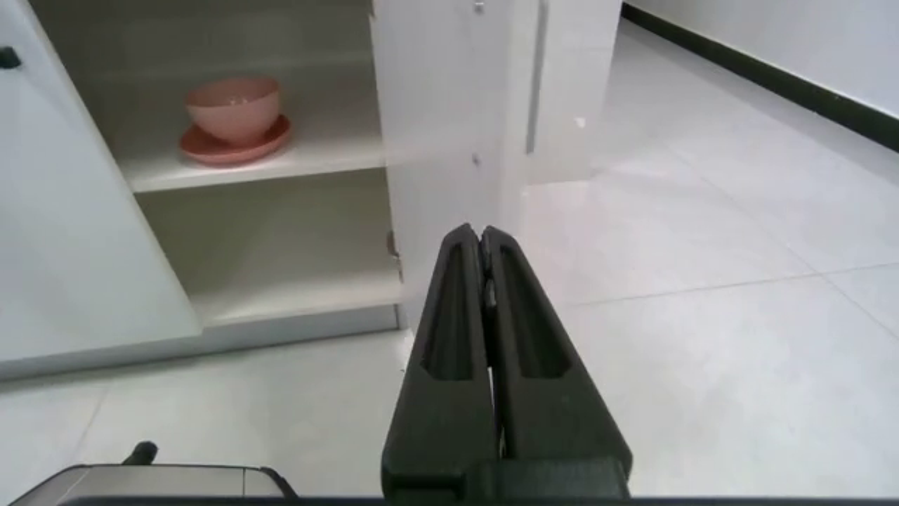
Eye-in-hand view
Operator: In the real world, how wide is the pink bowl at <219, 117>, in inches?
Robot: about 4.9 in
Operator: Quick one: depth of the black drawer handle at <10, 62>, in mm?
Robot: about 498 mm
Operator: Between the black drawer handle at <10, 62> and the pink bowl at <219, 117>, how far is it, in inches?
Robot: about 8.5 in
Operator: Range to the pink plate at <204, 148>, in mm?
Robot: about 680 mm
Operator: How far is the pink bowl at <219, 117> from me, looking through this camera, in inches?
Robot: about 25.7 in
